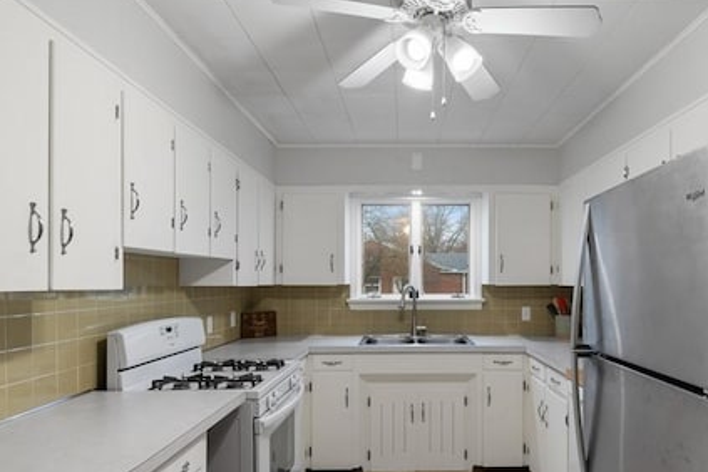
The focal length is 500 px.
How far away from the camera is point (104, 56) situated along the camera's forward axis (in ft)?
6.09

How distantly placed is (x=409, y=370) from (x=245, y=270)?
126cm

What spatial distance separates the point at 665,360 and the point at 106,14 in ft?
6.65

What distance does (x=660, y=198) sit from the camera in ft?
3.78

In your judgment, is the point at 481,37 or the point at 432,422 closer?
the point at 481,37

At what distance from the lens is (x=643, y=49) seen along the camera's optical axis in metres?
2.21

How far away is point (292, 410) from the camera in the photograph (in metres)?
2.57

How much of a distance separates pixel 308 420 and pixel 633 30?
9.47 feet

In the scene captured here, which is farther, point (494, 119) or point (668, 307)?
point (494, 119)

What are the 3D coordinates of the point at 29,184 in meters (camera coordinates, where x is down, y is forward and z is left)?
(-0.12, 1.38, 0.80)

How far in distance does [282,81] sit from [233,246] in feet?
3.16

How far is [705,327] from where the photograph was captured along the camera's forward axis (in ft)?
3.14

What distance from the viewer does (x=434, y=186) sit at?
3948 millimetres

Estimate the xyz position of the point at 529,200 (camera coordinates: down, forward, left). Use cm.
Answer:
(-28, 379, -137)

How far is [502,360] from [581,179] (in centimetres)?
133

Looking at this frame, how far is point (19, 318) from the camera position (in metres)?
1.72

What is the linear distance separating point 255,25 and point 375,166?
6.21ft

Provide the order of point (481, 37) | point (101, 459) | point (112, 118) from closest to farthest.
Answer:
point (101, 459) < point (112, 118) < point (481, 37)

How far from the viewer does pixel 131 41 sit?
2.03 m

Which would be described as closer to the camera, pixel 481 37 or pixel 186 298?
pixel 481 37

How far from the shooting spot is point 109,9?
190 centimetres

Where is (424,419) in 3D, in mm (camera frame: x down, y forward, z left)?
(1262, 3315, -489)

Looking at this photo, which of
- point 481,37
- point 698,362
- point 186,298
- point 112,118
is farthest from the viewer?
point 186,298
